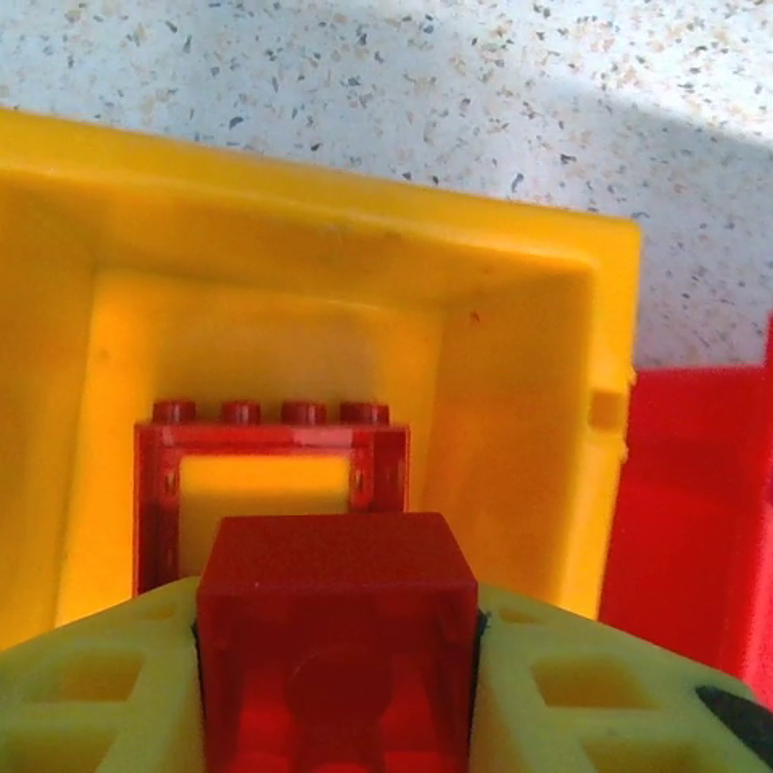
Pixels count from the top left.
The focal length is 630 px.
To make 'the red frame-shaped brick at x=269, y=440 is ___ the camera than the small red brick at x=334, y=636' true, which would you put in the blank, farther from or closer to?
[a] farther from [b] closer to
[a] farther from
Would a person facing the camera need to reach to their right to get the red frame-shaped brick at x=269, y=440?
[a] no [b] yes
[b] yes
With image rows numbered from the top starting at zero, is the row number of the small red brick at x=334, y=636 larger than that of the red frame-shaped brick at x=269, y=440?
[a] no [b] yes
[b] yes
